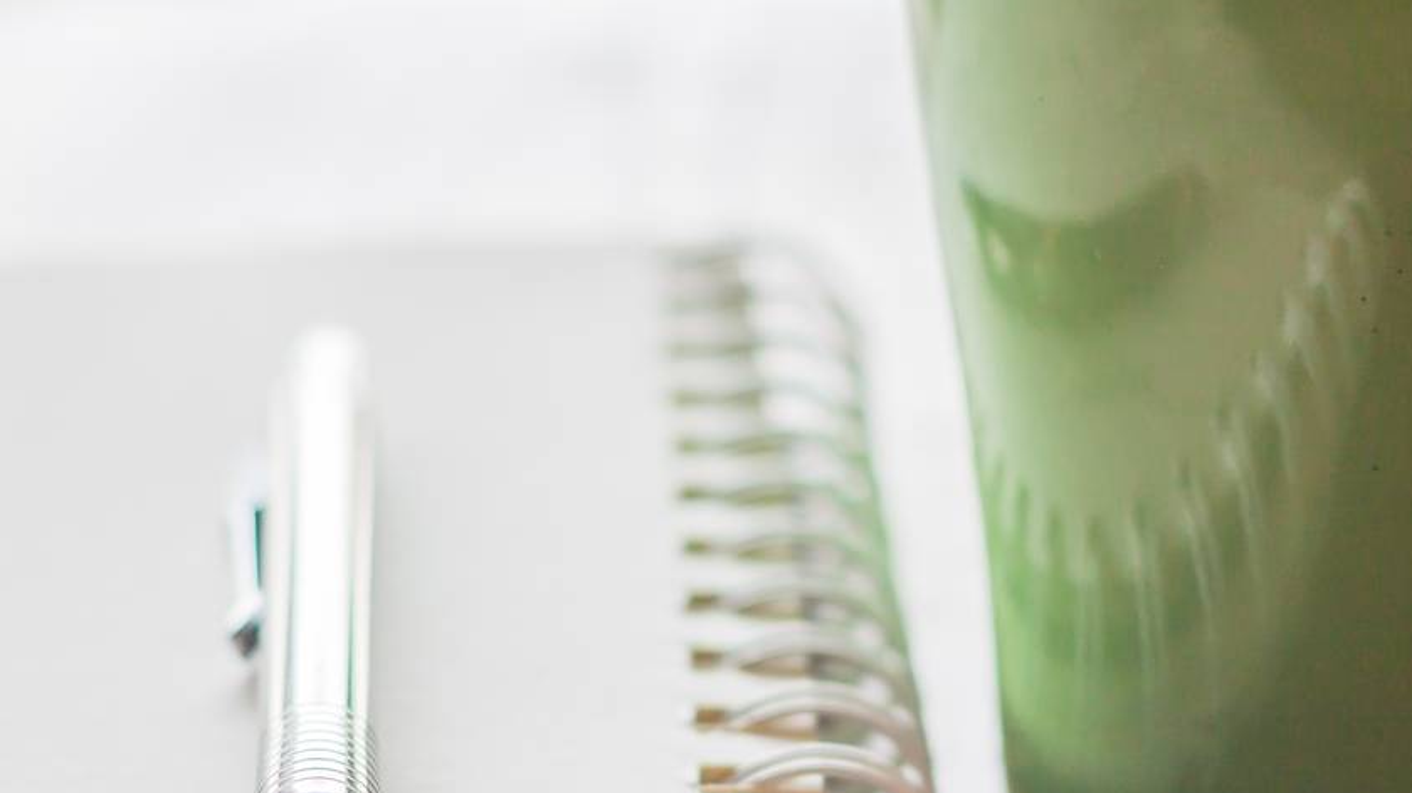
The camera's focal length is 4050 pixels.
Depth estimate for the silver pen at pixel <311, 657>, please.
37.6 centimetres
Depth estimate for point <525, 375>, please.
44.3 centimetres
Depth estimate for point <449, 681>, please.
38.8 centimetres
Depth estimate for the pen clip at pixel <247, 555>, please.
40.4 centimetres
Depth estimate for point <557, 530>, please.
41.3 centimetres
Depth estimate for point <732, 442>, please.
42.6 centimetres
